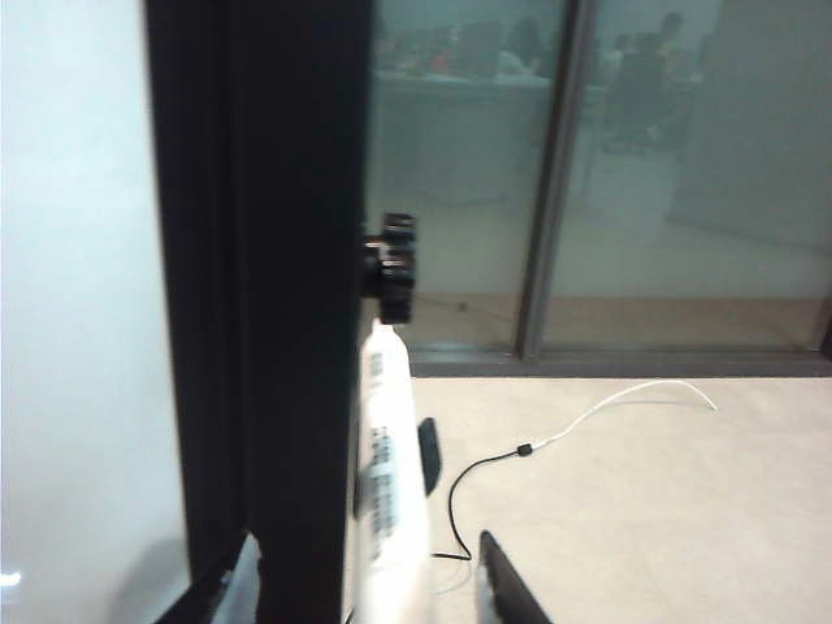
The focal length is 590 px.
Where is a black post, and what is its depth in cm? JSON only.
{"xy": [259, 286], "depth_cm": 10.3}
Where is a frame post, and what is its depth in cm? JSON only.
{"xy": [259, 259], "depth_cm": 10.1}
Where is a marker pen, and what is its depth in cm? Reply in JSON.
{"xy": [389, 455], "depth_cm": 13.2}
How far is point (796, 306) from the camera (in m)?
1.883
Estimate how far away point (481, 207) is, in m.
1.645
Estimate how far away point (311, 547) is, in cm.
12.9
